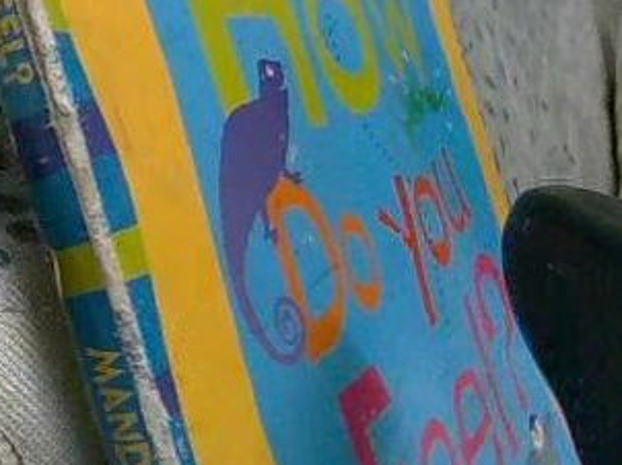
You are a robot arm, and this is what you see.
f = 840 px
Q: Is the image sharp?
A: No, somewhat soft and blurry
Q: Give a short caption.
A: Worn "How Do You Feel?" book
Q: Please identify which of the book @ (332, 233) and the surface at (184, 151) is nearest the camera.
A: the surface at (184, 151)
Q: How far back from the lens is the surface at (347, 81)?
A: 0.168 m
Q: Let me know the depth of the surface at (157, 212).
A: 0.100 m
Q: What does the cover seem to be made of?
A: It seems to be made of printed card or paper.
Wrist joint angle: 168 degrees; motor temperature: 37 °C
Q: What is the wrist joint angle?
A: The wrist joint angle is 168 degrees.
